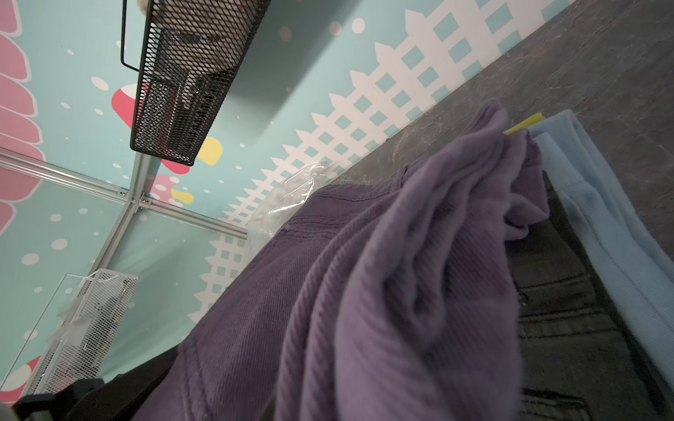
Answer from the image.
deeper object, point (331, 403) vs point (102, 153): Point (102, 153)
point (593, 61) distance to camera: 11.3in
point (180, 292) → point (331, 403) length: 35.3in
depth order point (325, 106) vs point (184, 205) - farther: Point (184, 205)
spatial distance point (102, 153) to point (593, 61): 39.7in
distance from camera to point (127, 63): 16.6in
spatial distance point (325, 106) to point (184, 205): 25.1in
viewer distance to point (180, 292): 30.5in
